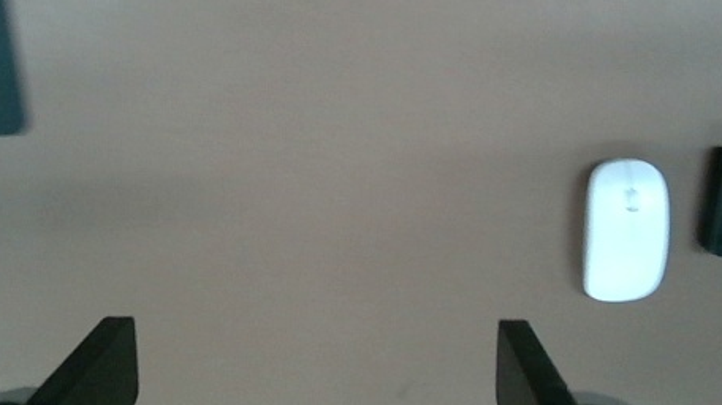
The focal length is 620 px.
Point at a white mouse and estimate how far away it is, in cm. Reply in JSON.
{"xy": [626, 201], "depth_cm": 44.7}
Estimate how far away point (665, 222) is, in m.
0.450
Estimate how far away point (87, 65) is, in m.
0.440
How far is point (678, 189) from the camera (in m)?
0.467
